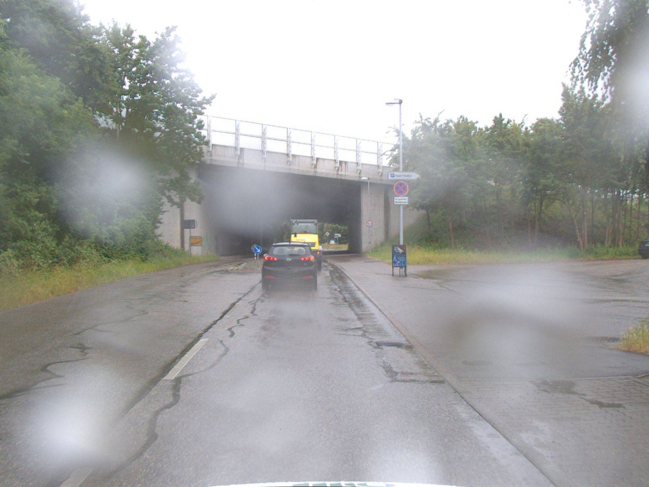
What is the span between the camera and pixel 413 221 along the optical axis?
66.2 metres

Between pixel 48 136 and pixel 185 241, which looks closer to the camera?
pixel 48 136

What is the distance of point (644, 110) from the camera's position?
9.30 metres

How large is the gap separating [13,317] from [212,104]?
32978 mm

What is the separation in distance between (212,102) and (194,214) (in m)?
12.3

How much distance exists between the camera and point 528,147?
1614 inches

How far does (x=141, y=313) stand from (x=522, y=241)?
50115 millimetres

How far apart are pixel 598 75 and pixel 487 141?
46960 millimetres

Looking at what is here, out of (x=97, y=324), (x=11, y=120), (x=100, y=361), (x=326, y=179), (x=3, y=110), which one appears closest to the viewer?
(x=100, y=361)

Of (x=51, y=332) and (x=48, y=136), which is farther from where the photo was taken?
(x=48, y=136)

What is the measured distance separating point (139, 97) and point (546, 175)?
2496 centimetres

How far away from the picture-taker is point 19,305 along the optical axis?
14924 millimetres

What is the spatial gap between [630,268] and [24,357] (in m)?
26.9

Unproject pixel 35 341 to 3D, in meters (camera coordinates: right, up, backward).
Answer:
(-4.34, -1.40, -9.73)

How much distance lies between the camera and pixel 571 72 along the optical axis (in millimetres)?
11716

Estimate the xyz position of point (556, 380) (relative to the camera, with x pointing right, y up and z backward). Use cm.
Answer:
(253, -142, -720)

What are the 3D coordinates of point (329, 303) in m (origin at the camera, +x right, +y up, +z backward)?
(0.11, -1.38, -15.89)

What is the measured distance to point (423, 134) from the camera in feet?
191

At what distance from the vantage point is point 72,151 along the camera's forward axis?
2190cm

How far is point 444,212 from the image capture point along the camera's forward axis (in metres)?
54.8

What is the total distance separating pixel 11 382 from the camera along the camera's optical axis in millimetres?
6699

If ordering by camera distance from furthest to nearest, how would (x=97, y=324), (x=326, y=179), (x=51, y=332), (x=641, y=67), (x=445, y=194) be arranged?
(x=326, y=179)
(x=445, y=194)
(x=97, y=324)
(x=51, y=332)
(x=641, y=67)
